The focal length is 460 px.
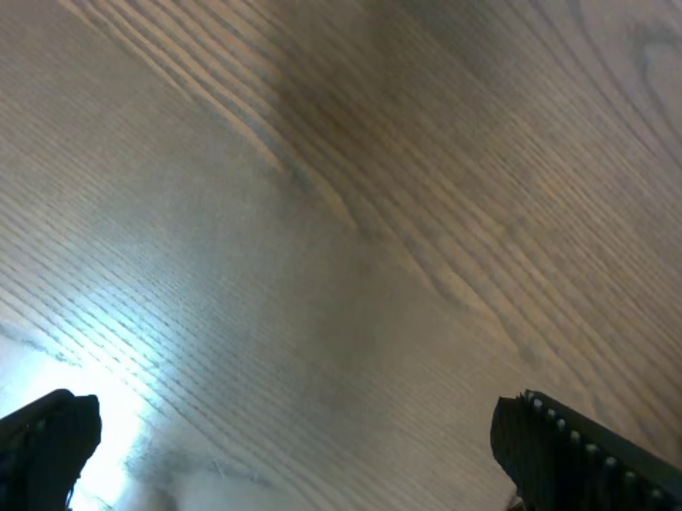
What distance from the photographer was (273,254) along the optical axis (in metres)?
0.32

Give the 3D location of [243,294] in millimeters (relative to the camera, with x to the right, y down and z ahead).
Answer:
(-67, 27, 311)

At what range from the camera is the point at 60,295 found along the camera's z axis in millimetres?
281

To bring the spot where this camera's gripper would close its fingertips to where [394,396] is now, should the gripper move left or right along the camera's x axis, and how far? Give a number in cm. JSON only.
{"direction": "right", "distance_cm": 4.8}

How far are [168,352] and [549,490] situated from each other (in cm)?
26.3

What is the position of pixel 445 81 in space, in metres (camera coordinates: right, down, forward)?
(0.074, -0.124, 0.337)

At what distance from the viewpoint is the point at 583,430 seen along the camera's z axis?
8.1 centimetres

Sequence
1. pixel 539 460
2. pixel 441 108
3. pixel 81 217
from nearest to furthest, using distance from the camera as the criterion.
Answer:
pixel 539 460 < pixel 81 217 < pixel 441 108

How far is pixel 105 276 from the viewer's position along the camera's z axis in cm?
28.7

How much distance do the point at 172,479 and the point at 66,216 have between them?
7.56 inches

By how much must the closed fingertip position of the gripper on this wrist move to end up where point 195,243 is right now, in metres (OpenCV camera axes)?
(-0.088, -0.042, 0.206)

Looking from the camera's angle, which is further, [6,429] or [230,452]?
[230,452]

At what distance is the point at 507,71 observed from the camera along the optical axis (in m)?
0.35

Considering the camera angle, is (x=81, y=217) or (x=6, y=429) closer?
(x=6, y=429)

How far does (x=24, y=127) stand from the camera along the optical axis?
269 mm

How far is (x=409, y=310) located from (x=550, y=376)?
13.2 cm

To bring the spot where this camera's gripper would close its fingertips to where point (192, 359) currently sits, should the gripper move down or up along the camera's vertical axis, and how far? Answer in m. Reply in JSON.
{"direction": "down", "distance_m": 0.037}

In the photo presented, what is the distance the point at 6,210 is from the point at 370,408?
0.28 m

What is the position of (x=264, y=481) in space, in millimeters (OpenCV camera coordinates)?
(-55, 162, 325)

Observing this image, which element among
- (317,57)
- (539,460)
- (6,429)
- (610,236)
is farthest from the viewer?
(610,236)

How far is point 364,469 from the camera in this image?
343mm

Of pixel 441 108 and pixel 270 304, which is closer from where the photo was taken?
pixel 270 304

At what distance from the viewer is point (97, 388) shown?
0.29 m

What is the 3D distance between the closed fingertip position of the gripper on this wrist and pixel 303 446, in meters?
0.26

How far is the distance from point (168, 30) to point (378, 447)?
325 mm

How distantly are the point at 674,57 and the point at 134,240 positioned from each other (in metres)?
0.43

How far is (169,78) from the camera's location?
0.29 m
